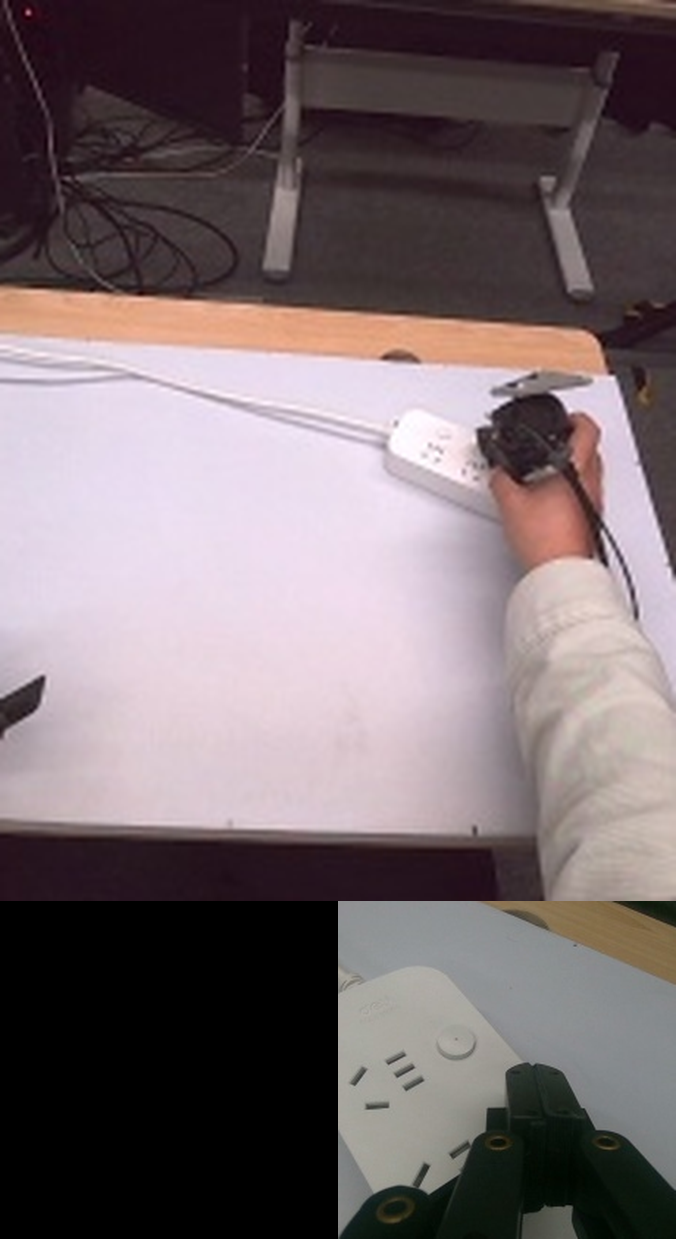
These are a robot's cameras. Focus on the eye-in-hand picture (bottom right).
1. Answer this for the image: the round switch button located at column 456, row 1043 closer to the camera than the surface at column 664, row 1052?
yep
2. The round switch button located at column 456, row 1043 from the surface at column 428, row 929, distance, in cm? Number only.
11.2
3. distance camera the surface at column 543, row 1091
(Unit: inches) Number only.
3.3
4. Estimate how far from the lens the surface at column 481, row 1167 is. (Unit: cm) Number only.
6.3
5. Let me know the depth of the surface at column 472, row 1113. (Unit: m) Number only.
0.110
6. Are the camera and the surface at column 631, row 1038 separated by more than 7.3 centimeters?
yep
